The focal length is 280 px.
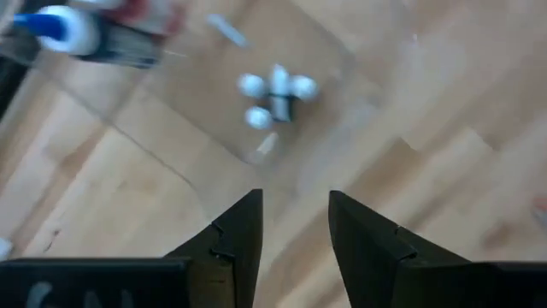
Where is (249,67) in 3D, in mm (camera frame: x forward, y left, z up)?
(264, 25, 85)

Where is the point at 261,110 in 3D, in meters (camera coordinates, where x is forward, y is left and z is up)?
(0.266, 0.014, 0.044)

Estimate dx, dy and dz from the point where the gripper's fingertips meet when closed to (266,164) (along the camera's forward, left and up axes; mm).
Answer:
(175, 20, 10)

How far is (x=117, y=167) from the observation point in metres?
0.30

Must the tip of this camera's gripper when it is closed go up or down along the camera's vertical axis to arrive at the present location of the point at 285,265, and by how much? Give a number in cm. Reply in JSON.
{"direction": "down", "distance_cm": 10.3}

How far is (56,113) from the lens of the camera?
0.944 feet

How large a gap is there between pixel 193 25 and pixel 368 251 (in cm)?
25.9

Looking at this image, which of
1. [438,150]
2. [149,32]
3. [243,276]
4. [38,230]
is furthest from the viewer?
[38,230]

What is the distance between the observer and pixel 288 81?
0.861 feet

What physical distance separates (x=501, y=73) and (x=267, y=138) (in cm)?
22.1

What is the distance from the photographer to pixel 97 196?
30.5 centimetres

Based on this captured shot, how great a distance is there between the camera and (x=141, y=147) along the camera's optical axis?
28.9 centimetres

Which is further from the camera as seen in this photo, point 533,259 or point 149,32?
point 533,259

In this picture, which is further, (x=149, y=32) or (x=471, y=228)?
(x=471, y=228)

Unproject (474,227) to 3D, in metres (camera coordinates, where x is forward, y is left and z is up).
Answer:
(0.284, -0.206, -0.073)

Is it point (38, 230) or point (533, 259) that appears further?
point (38, 230)

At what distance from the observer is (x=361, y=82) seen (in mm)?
260

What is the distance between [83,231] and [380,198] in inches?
13.19

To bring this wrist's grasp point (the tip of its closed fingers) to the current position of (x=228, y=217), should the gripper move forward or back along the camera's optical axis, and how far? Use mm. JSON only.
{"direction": "back", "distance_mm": 30}

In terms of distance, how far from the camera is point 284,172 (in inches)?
11.21

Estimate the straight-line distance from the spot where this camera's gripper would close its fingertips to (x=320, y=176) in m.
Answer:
0.18

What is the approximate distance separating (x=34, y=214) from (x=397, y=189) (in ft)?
1.33

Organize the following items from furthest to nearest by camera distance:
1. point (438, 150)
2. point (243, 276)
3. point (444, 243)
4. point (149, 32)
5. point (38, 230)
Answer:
point (38, 230) > point (444, 243) > point (438, 150) > point (149, 32) > point (243, 276)

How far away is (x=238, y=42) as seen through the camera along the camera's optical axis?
0.852 ft

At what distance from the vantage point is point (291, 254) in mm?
305

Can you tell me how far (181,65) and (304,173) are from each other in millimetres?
161

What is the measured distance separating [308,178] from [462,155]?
5.97 inches
